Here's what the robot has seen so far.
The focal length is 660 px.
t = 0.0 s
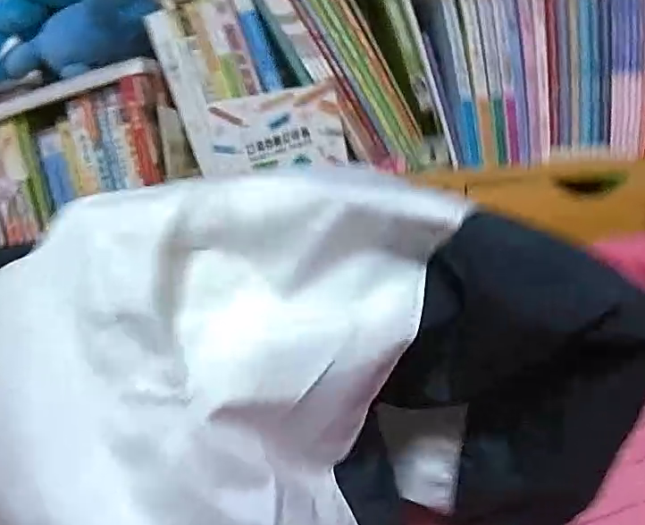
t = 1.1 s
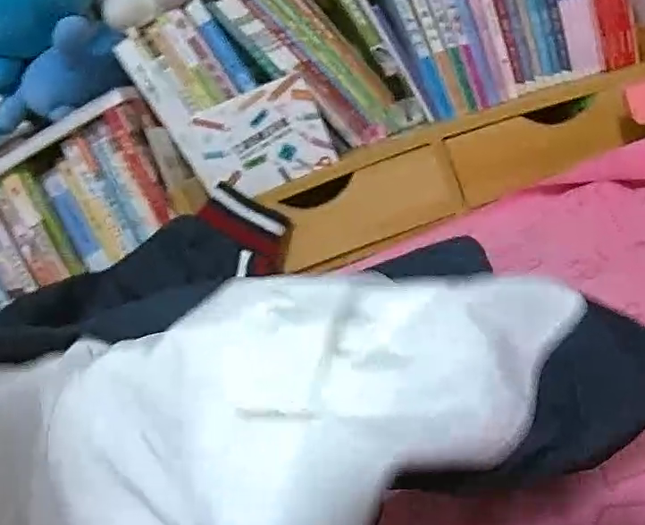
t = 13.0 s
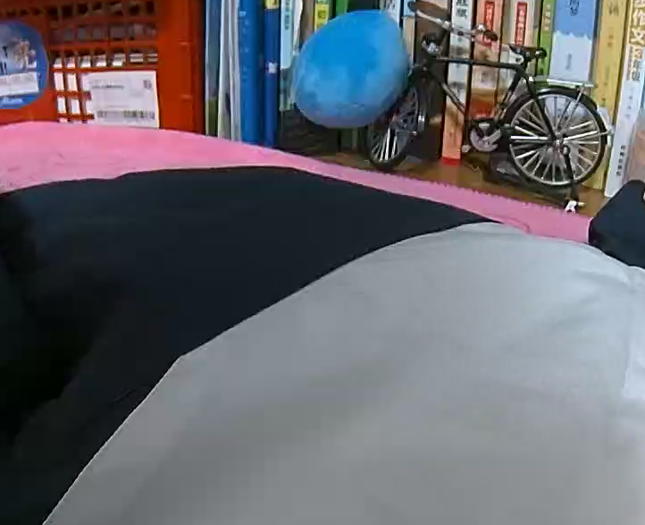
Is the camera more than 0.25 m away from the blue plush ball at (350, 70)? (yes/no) Yes.
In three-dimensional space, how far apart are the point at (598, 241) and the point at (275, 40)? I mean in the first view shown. 0.341 m.
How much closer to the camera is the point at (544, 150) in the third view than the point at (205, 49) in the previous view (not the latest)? 0.240 m.
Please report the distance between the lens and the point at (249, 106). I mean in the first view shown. 0.561 m.
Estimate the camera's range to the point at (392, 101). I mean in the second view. 0.645 m.
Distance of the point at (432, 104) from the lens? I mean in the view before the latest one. 0.616 m.
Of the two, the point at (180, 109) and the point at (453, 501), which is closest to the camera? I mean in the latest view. The point at (453, 501).
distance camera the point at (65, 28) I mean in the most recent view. 0.453 m.
